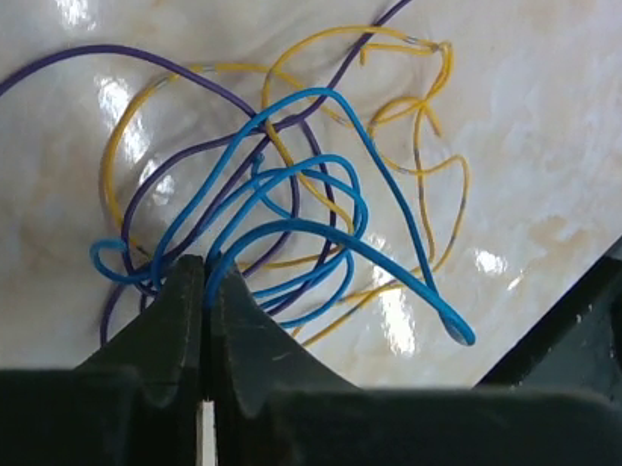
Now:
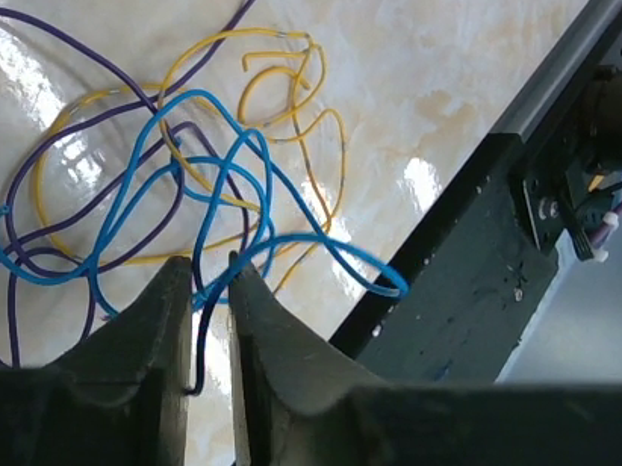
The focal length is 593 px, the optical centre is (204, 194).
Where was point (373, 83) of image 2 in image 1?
[490, 207]
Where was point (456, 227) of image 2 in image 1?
[548, 356]
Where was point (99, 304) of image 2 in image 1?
hidden
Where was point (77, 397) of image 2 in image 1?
on the gripper
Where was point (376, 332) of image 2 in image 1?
hidden
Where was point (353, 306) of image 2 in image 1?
hidden
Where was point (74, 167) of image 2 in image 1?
hidden
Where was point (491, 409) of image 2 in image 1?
on the gripper
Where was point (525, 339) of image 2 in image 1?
out of view
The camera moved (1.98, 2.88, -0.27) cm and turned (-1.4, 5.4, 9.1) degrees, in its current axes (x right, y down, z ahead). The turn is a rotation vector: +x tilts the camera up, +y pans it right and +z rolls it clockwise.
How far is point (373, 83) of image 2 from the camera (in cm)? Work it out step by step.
In image 1: (490, 207)
Lens distortion: small
Corrected for the turn = (490, 207) rotated by (1.4, -5.4, -9.1) degrees = (422, 153)
Disparity in y = 153 − 83 = 70 px
Pixels from centre = 153 − 194 = -41 px
Depth = (focal length × move down − pixels from centre × move ahead) ÷ disparity = (593 × 2.88 − (-41) × (-0.27)) ÷ 70 = (1707.84 − 11.07) ÷ 70 = 1696.77 ÷ 70 = 24.2 cm
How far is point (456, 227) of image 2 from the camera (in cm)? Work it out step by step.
In image 1: (548, 356)
Lens distortion: small
Corrected for the turn = (548, 356) rotated by (1.4, -5.4, -9.1) degrees = (494, 284)
Disparity in y = 284 − 227 = 57 px
Pixels from centre = 284 − 194 = 90 px
Depth = (focal length × move down − pixels from centre × move ahead) ÷ disparity = (593 × 2.88 − 90 × (-0.27)) ÷ 57 = (1707.84 − (-24.3)) ÷ 57 = 1732.14 ÷ 57 = 30.4 cm
